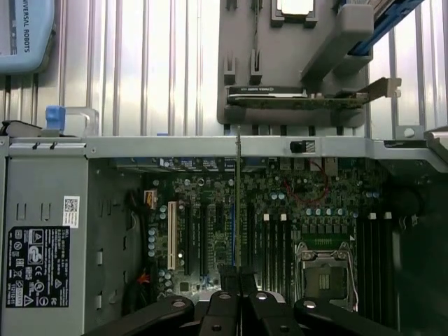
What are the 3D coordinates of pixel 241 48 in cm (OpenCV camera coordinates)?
(2.5, -17.4, 38.8)

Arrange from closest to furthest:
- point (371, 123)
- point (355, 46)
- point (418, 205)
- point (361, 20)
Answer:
1. point (361, 20)
2. point (418, 205)
3. point (355, 46)
4. point (371, 123)

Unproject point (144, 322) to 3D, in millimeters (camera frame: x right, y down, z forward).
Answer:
(-25, 48, 86)

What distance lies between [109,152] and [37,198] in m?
0.07

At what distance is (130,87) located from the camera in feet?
1.28

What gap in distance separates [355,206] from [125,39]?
397mm

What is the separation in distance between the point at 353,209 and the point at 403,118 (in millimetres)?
154

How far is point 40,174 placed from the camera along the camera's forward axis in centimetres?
22.0

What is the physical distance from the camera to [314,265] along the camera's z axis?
0.35 metres

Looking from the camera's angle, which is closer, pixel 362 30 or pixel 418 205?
pixel 362 30

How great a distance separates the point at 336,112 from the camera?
0.39m

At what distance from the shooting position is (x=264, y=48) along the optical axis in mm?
388

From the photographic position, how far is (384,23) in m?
0.29

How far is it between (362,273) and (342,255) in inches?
1.46

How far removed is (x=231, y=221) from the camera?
362mm

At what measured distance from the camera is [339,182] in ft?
1.20

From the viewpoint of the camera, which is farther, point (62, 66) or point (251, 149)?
point (62, 66)
